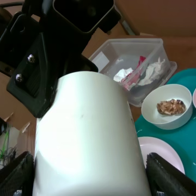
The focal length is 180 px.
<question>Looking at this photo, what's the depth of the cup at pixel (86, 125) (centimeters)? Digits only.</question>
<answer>9.2</answer>
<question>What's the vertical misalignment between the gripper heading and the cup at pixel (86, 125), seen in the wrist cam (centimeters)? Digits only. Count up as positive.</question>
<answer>+2.0</answer>
